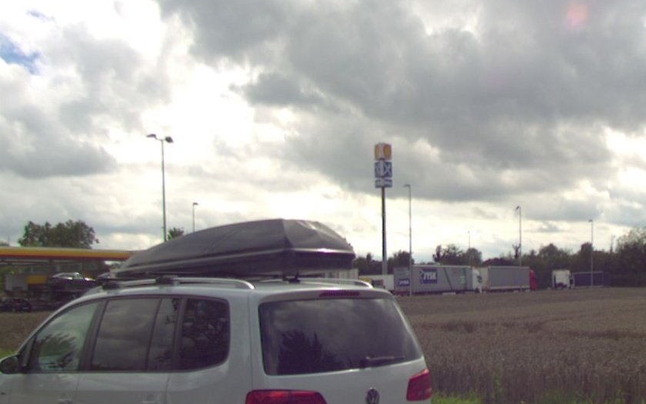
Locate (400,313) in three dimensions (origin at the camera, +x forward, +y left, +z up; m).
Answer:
(3.87, -0.40, -0.55)

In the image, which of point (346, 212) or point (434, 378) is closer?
point (434, 378)

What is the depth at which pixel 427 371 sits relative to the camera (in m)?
3.82

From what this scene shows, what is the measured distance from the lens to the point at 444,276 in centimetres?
478

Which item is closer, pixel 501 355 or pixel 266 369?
pixel 266 369

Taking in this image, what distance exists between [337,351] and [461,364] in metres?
0.77

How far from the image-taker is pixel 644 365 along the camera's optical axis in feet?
26.1

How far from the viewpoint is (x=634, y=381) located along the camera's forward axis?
7996mm

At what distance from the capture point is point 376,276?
183 inches

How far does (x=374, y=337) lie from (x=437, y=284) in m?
0.75

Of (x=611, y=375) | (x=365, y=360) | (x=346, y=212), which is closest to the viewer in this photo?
(x=365, y=360)

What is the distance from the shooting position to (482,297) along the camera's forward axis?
4.57 metres

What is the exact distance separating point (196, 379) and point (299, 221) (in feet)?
3.78

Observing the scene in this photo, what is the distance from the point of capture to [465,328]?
4.69 meters

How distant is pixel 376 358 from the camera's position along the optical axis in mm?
3676

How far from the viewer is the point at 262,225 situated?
5211mm

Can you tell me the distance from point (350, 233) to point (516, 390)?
1326 millimetres

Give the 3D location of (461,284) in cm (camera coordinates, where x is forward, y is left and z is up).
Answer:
(433, -80, -46)

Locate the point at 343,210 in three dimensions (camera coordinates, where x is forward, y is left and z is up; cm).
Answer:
(471, -14, -6)

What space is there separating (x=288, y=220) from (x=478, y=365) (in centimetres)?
165

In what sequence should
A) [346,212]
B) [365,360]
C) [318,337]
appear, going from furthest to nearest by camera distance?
[346,212] → [318,337] → [365,360]

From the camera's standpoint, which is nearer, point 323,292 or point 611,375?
point 323,292

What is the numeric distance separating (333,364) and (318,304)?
0.36 m
